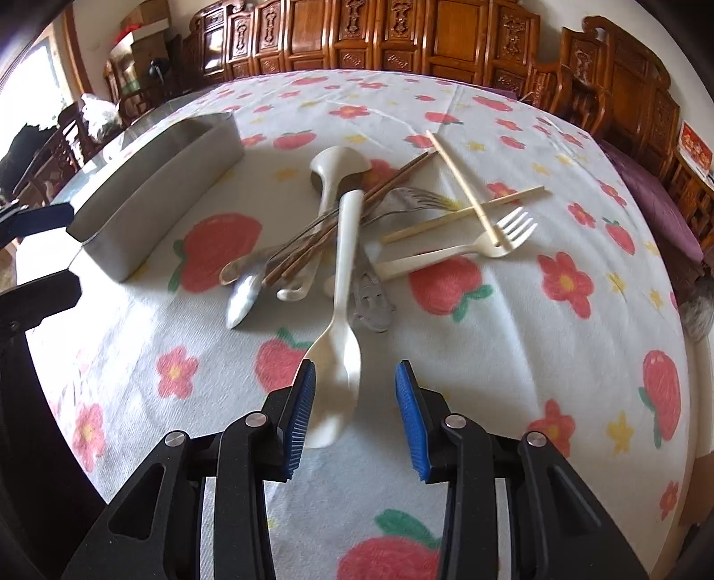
**Looking at this photo, what's the depth of the white plastic spoon seen at (346, 268)?
Options: 10 inches | 6 inches**
6 inches

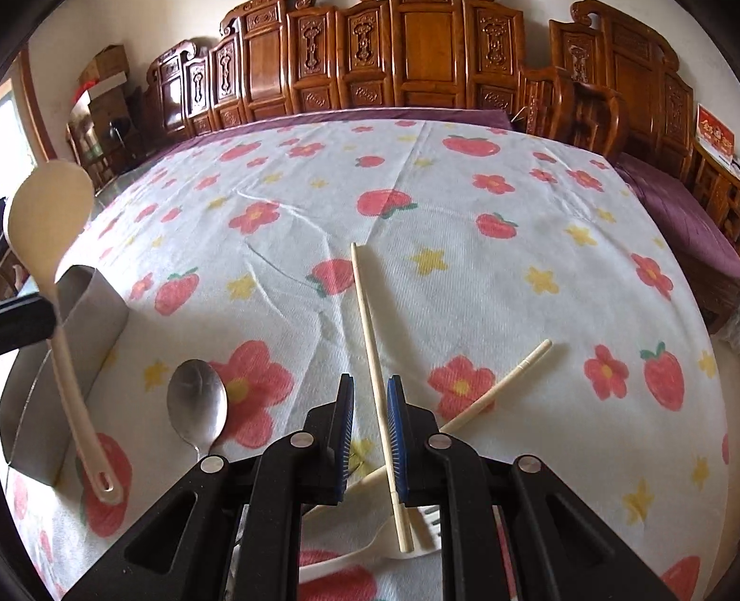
**Looking at this photo, what's the depth of the spot at pixel (508, 221)?
Options: 4 inches | 9 inches | 18 inches**
9 inches

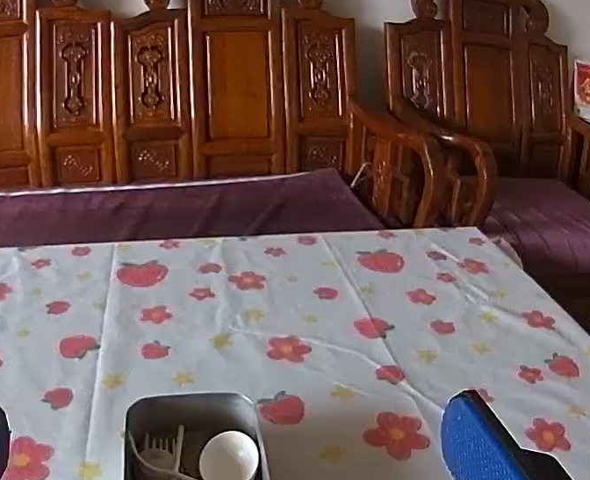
**Looking at this photo, what's the depth of the round white spoon seen at (229, 455)?
Options: 7 inches | 4 inches | 11 inches | 18 inches**
18 inches

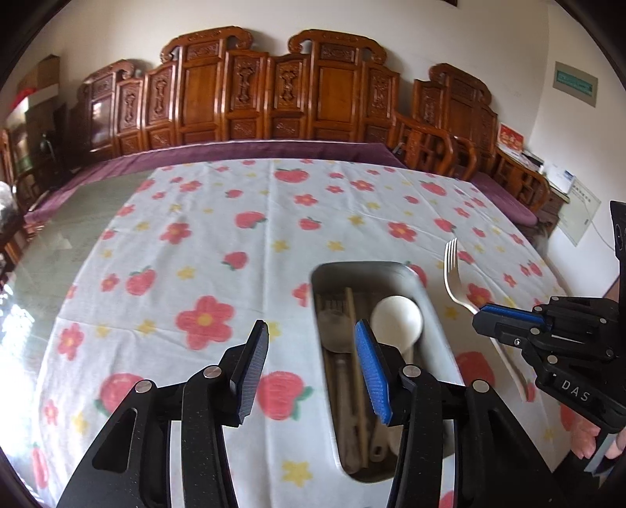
**Looking at this photo, what's the depth of the spot at pixel (119, 367)?
Options: 1 inch | 2 inches | 7 inches | 4 inches**
7 inches

